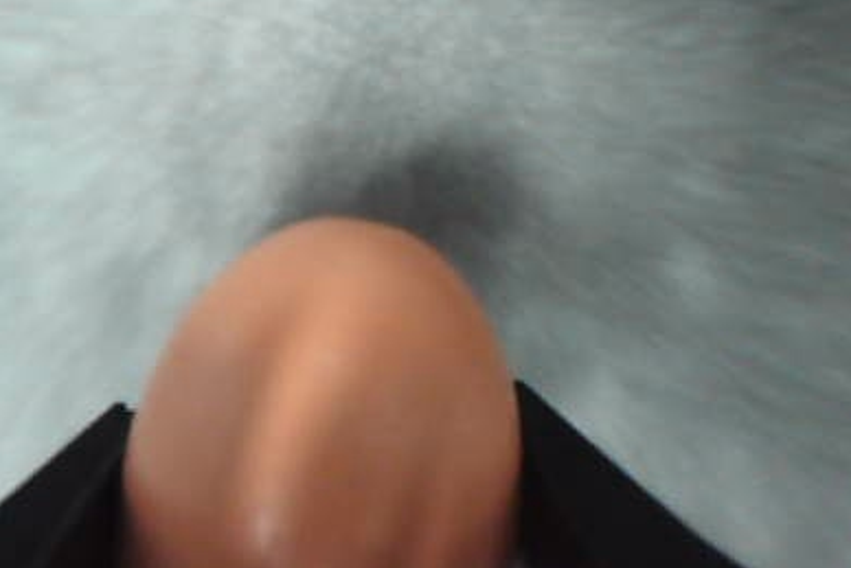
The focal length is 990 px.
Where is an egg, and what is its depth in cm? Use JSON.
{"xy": [323, 474], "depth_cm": 8.6}
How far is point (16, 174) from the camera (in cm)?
15.0
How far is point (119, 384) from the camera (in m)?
0.148
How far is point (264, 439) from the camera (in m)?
0.087
